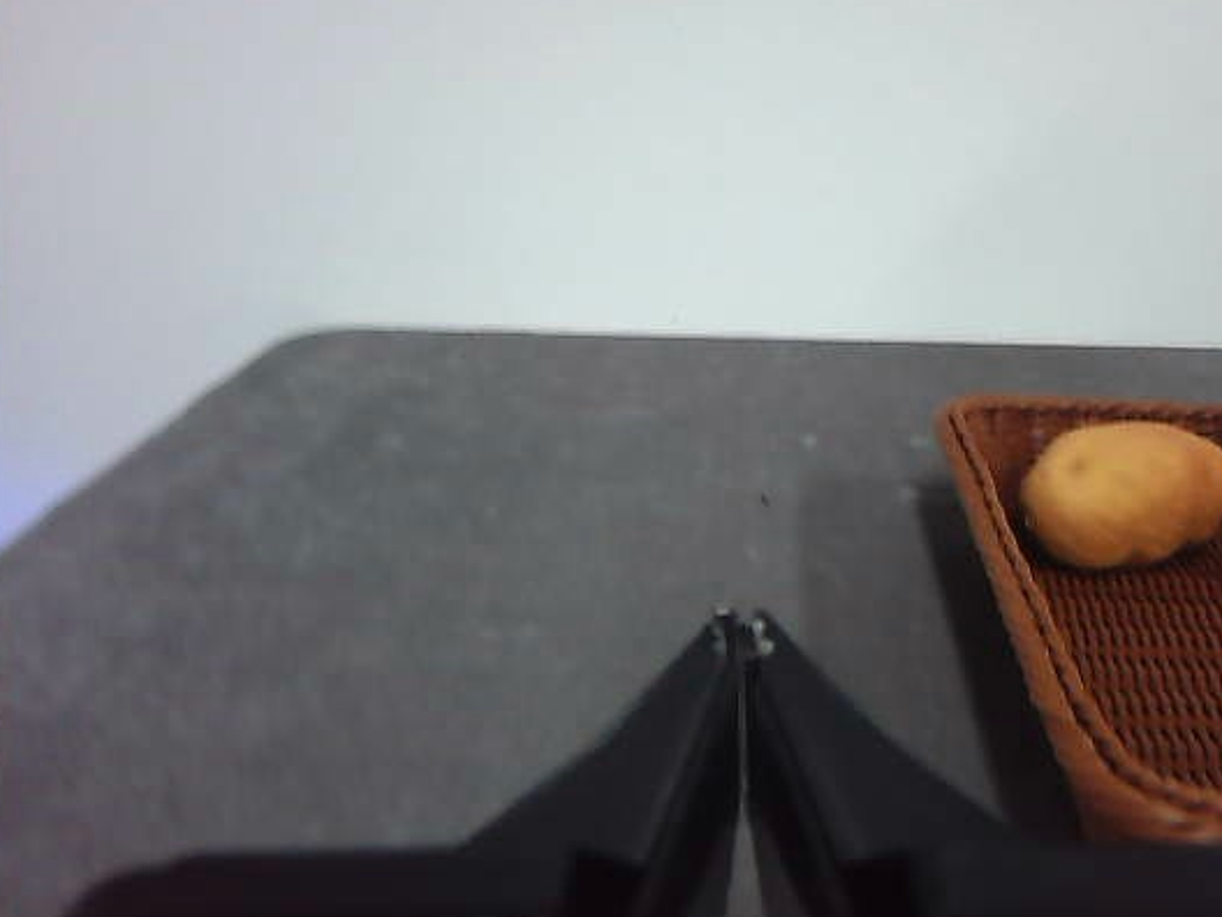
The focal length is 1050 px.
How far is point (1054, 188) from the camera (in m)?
0.73
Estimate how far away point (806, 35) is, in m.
0.69
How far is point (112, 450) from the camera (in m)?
0.79
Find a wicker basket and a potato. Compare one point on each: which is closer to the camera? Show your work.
Wicker basket: at (1204, 721), depth ≈ 36.3 cm
Potato: at (1123, 492), depth ≈ 42.8 cm
Compare the depths: 36.3 < 42.8
Answer: wicker basket
